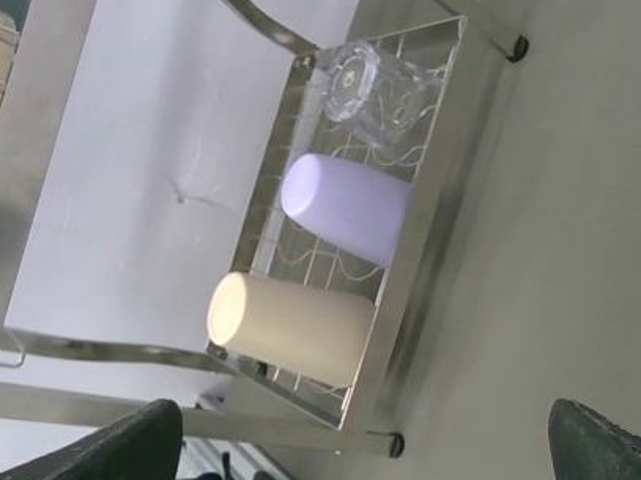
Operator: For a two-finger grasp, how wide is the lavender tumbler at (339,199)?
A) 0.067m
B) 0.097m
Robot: A
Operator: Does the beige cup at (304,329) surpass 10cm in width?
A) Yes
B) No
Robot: B
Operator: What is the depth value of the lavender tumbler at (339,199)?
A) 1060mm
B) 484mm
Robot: B
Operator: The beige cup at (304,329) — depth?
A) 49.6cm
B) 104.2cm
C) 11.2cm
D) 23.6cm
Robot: A
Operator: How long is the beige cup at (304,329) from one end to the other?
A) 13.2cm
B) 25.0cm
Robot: A
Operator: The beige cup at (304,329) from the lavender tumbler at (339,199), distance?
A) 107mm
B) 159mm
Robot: A
